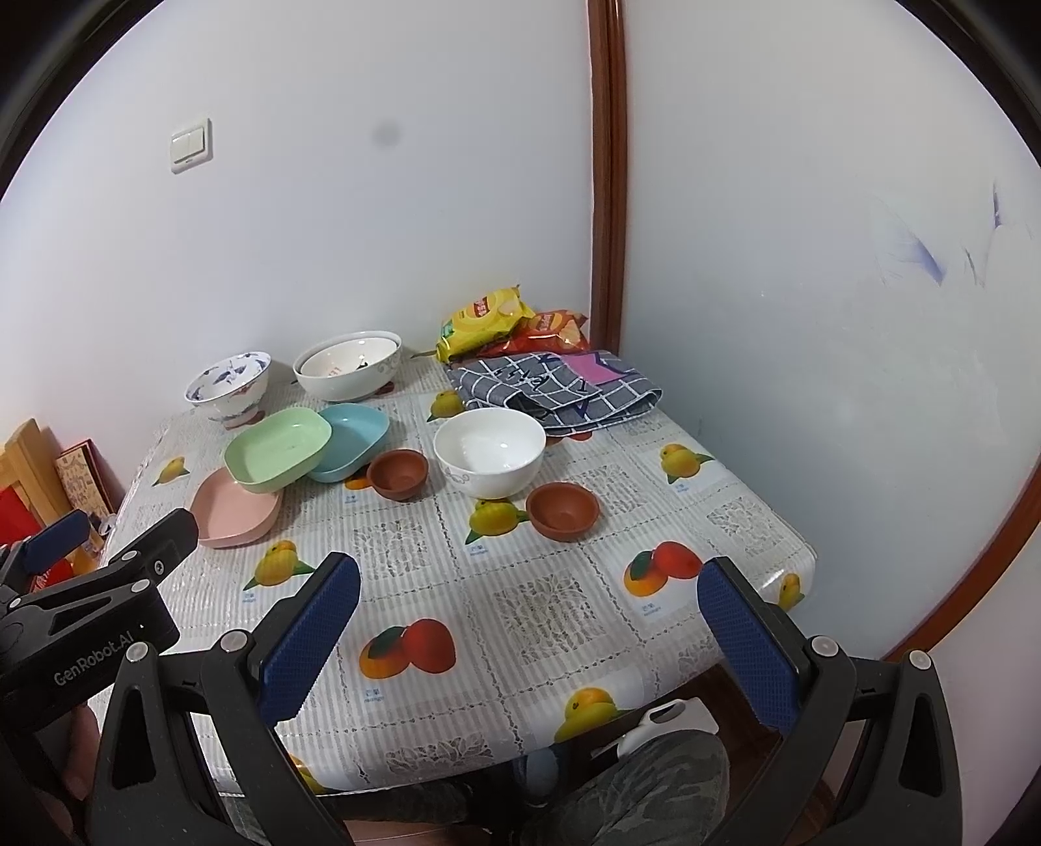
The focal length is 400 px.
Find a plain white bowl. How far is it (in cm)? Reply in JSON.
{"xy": [489, 450], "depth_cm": 47.5}
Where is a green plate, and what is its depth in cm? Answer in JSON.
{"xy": [280, 448], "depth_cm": 45.6}
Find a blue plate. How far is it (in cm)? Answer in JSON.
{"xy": [359, 427], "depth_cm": 53.5}
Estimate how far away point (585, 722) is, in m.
0.255
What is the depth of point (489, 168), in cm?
62.4
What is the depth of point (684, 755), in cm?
36.6
